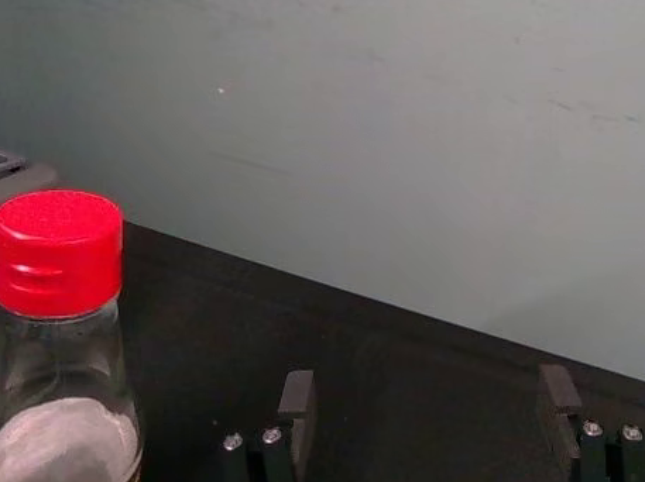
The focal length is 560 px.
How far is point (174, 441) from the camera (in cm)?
28.7
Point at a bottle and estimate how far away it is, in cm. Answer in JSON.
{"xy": [52, 448], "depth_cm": 16.3}
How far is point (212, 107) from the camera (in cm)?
72.3
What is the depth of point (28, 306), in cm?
13.3
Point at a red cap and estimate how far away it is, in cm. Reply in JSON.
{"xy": [58, 237], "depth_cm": 13.1}
